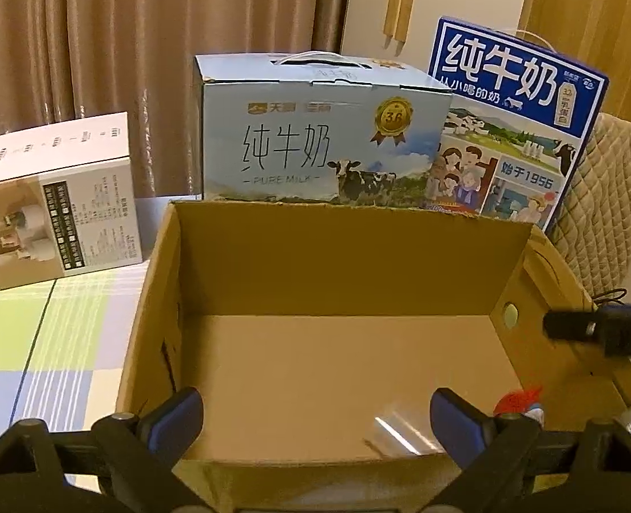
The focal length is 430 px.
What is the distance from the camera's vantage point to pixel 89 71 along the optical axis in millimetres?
1064

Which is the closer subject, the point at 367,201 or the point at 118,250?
the point at 118,250

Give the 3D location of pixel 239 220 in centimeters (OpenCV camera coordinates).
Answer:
(-6.0, -2.9, 33.4)

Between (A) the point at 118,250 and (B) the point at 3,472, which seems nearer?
(B) the point at 3,472

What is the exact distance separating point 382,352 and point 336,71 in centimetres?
28.9

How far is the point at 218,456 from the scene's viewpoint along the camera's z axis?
29.2cm

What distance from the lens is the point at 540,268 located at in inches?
13.83

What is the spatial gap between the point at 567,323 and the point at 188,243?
28.2 cm

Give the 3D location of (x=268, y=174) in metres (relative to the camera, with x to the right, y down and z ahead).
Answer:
(-0.049, -0.084, 0.434)

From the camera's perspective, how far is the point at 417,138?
463 millimetres

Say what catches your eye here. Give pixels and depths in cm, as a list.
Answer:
- dark blue milk carton (518, 122): 47.6 cm
- white box (54, 202): 35.7 cm
- light blue milk carton (323, 128): 42.0 cm
- checked cloth (43, 351): 33.5 cm
- open brown cardboard box (346, 271): 38.1 cm

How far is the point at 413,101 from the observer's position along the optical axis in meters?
0.431

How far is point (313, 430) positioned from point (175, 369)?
0.391 feet

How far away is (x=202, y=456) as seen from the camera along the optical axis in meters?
0.289

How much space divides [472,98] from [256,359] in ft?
1.302

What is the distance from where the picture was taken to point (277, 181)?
17.42 inches

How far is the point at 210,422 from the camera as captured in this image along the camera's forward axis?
1.027 feet

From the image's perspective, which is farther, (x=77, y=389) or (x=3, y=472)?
(x=77, y=389)
